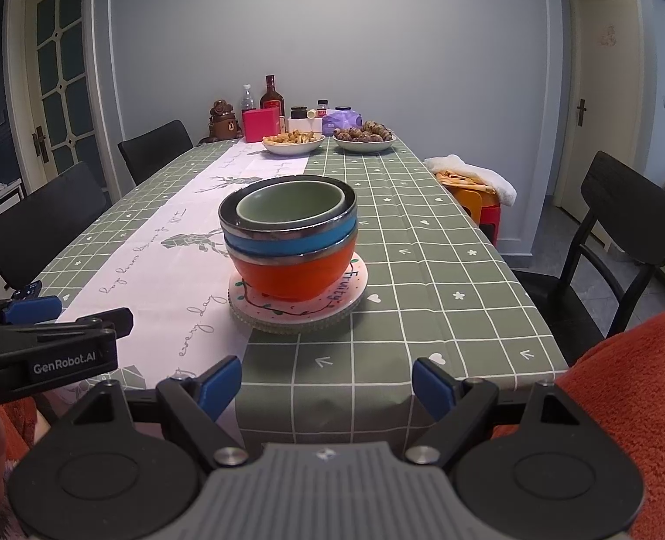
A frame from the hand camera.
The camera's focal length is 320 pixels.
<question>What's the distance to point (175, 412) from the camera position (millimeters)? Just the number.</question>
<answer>68</answer>
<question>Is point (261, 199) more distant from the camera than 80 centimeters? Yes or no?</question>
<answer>No</answer>
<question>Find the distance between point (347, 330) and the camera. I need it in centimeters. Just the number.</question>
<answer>31.2</answer>
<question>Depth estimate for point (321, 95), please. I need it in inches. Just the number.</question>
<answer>48.8</answer>
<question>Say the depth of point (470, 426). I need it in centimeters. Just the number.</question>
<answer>6.5</answer>
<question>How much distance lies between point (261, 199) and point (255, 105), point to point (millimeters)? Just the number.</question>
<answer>1146</answer>
